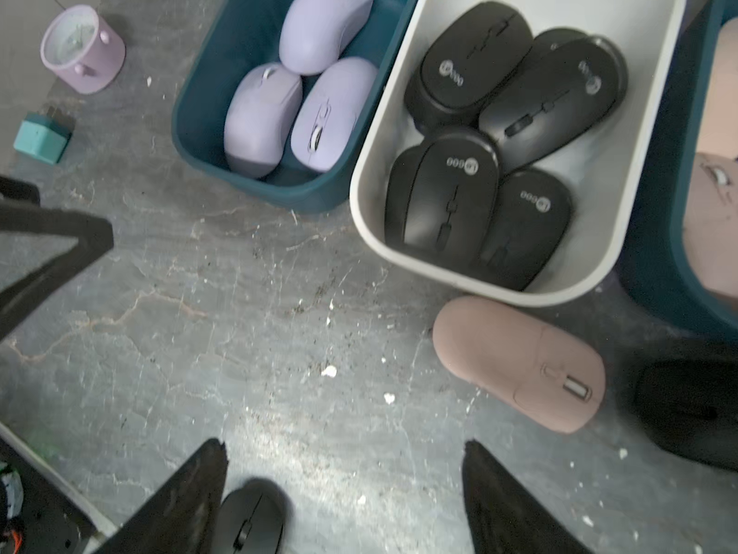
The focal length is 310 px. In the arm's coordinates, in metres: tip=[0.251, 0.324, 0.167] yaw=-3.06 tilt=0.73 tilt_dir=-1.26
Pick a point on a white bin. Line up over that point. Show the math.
White bin: pixel (629, 201)
Going straight down, the gripper lands at: (388, 397)
Error right in the image ≈ 0.143 m
Error up in the image ≈ 0.108 m
Image right, in the arm's axes = (cos(yaw), sin(yaw)) = (cos(-3.06), sin(-3.06)) = (-0.997, -0.082)
Image up, in the arm's axes = (-sin(yaw), cos(yaw)) = (0.082, -0.997)
Move = error right × image right + error up × image up = 0.143 × (-0.997, -0.082) + 0.108 × (0.082, -0.997) = (-0.134, -0.119) m
Target = tip + move = (0.251, 0.324) + (-0.134, -0.119) = (0.117, 0.205) m
Distance to move = √((-0.134)² + (-0.119)²) = 0.179 m
Lined up before the move (within 0.02 m)? 0.179 ≥ 0.02, so no
